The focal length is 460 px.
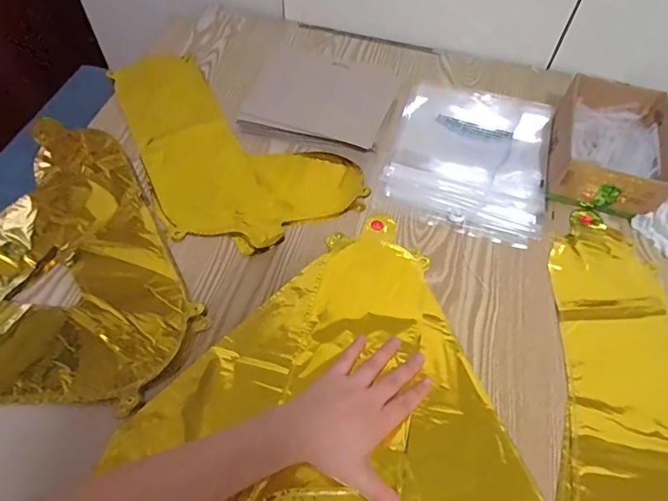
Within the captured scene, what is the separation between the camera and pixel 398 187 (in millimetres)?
604

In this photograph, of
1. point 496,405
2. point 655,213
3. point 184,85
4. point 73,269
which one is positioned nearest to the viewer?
point 496,405

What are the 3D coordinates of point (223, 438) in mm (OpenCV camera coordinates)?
(-86, 146, 358)

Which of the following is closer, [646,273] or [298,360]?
[298,360]

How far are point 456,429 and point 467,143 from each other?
15.67 inches

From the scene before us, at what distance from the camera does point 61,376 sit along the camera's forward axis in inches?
17.41

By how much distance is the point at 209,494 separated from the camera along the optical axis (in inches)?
13.58

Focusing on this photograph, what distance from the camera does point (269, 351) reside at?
0.468m

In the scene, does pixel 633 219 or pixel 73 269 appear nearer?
pixel 73 269

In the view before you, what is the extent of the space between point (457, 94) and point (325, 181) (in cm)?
28.4

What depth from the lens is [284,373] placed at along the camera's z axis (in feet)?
1.502

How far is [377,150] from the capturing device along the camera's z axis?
635mm

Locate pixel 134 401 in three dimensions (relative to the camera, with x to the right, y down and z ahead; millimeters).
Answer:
(-187, 141, 433)

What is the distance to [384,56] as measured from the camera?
77.7cm

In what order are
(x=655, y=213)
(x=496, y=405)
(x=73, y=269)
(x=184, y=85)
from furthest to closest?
(x=184, y=85), (x=655, y=213), (x=73, y=269), (x=496, y=405)

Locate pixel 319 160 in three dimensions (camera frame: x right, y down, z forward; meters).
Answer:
(-0.020, -0.122, 0.624)

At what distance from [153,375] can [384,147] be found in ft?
1.351

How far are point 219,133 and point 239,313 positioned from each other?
0.928 feet

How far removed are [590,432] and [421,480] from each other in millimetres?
168

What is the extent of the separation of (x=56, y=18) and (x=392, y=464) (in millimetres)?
1128

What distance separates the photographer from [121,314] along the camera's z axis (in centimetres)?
48.6

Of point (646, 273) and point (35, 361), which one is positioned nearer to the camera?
point (35, 361)

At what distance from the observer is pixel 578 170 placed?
1.840 ft
